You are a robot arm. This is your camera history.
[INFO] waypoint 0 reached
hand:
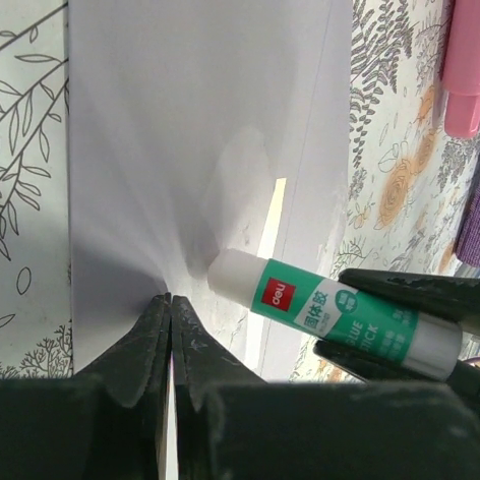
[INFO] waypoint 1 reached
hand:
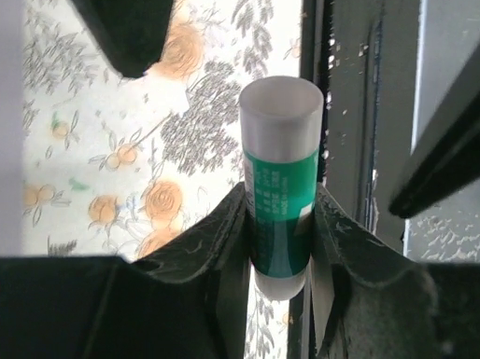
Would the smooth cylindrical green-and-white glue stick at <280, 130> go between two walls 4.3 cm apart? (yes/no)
Yes

